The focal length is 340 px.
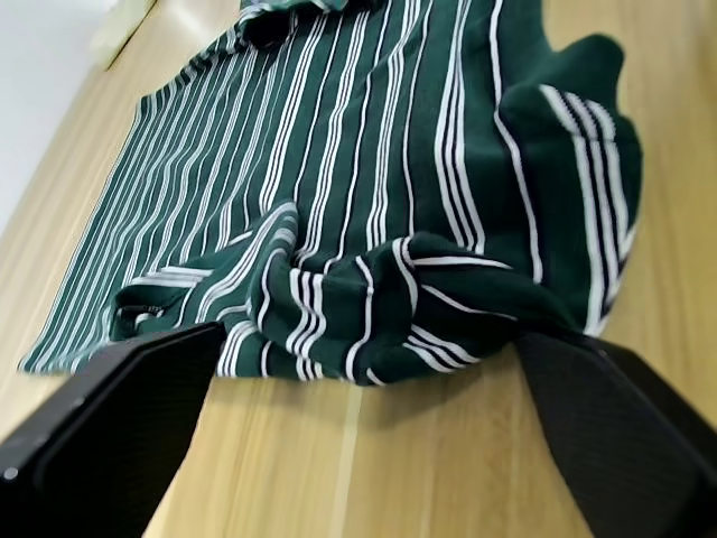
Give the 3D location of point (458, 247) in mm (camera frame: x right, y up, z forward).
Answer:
(25, 11, 87)

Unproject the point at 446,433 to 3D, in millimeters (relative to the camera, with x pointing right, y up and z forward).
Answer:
(26, -45, 107)

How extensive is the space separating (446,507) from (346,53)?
239mm

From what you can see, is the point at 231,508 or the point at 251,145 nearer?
the point at 231,508

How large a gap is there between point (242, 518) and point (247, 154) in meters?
0.21

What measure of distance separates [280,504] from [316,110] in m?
0.20

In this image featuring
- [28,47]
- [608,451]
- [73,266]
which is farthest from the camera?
[28,47]

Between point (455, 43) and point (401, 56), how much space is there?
32 millimetres

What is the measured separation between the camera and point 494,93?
0.13 m

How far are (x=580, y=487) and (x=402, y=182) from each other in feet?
0.34

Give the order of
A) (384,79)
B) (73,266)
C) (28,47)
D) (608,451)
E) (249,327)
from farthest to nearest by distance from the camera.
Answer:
(28,47), (73,266), (384,79), (249,327), (608,451)

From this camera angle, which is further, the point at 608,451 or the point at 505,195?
the point at 505,195

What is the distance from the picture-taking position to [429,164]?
0.11 m

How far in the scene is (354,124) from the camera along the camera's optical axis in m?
0.16

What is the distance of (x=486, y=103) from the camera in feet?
0.43

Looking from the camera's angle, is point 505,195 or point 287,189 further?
point 287,189

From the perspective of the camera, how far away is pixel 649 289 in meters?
0.10

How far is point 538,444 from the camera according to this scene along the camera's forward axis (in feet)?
0.31

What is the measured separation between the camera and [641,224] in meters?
0.10

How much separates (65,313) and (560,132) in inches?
15.13

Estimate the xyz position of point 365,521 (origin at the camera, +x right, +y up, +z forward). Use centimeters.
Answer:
(0.1, -7.5, 11.0)

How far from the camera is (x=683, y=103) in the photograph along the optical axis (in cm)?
10.6

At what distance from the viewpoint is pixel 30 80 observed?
2.135 feet
